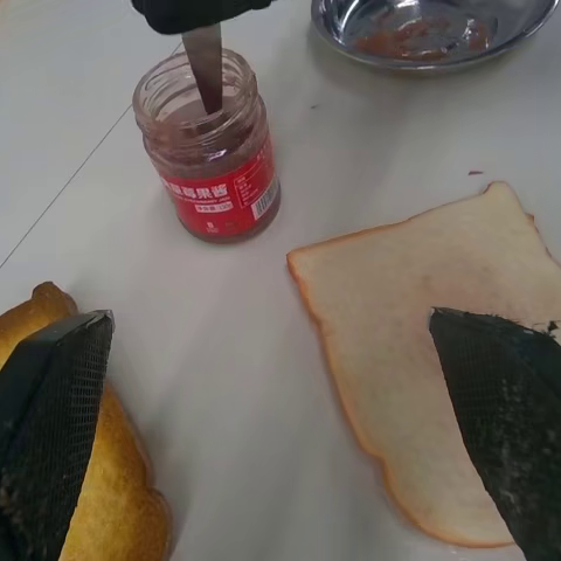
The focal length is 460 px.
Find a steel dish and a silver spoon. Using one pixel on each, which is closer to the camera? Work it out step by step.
Steel dish: pixel (434, 29), depth ≈ 29.4 cm
Silver spoon: pixel (206, 73), depth ≈ 18.7 cm
Compare the depths: 18.7 < 29.4
Answer: silver spoon
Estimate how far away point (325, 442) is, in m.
0.19
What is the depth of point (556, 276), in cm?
19.0
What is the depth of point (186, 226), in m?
0.24
